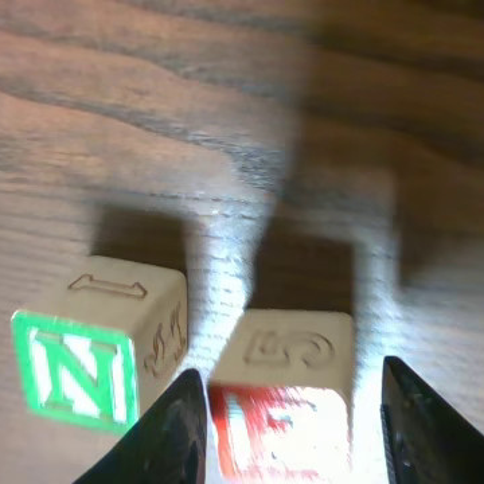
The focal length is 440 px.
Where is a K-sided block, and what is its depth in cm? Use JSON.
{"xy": [101, 328], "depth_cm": 9.4}
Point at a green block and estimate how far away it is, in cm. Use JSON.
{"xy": [77, 360], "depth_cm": 9.7}
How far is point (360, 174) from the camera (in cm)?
10.1
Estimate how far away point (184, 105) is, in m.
0.10
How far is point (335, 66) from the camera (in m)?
0.09
